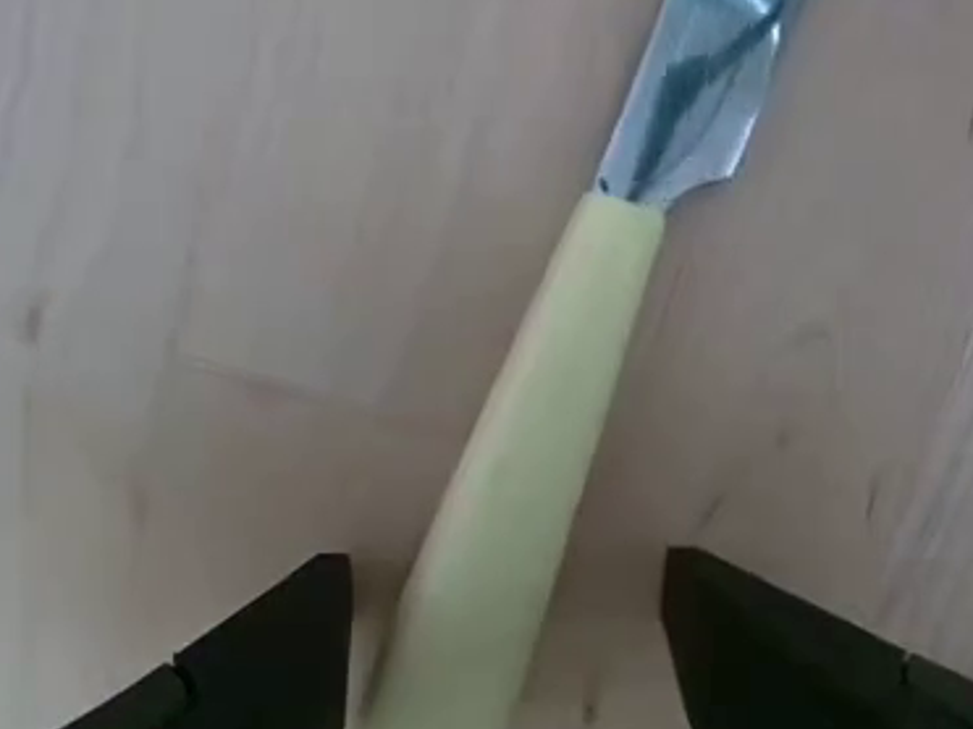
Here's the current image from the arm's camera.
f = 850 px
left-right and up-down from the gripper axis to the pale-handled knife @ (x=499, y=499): 0.0 inches left / 0.4 inches up
